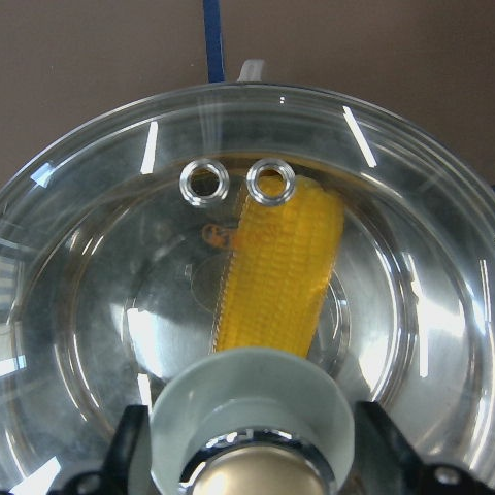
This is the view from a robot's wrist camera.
Checking alignment with the lid located at (83, 296): does the arm go left or right? That's left.
camera image wise should i go up or down to be aiming at the lid located at (83, 296) Shift up, then it points at the lid located at (83, 296).
How far forward until the jaws are level with the lid located at (83, 296), in metres? 0.101 m or so.
